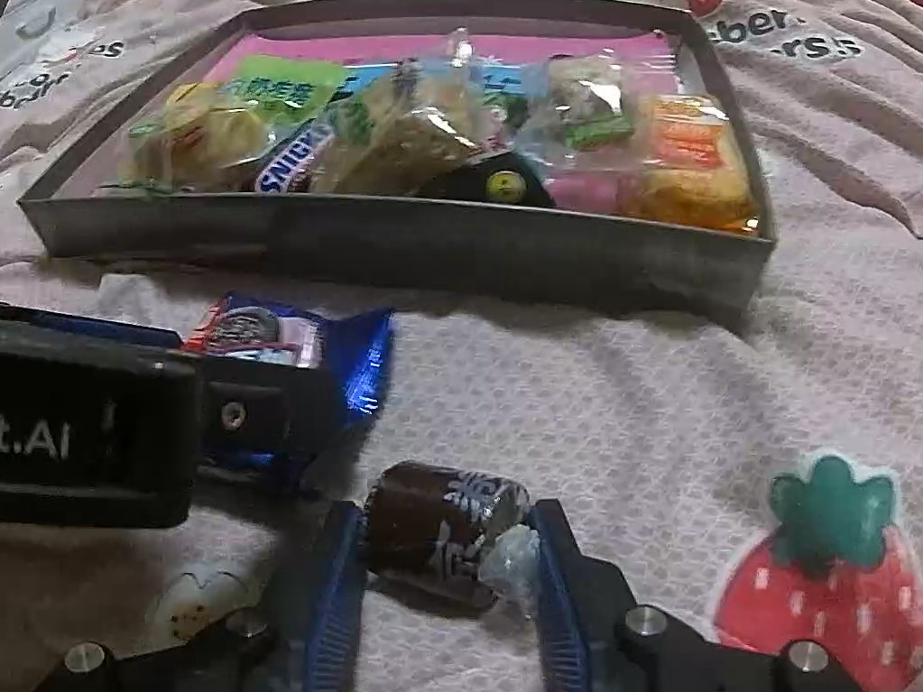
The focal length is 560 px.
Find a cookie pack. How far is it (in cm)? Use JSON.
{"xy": [298, 342], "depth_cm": 13.9}
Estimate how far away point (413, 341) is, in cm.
16.1
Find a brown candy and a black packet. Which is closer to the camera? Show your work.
Brown candy: at (442, 523), depth ≈ 10.4 cm
Black packet: at (501, 186), depth ≈ 16.5 cm
Depths: 10.4 < 16.5
Closer: brown candy
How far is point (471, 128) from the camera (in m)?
0.156
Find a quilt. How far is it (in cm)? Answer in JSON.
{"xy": [860, 374], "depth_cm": 12.2}
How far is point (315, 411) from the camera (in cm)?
11.6
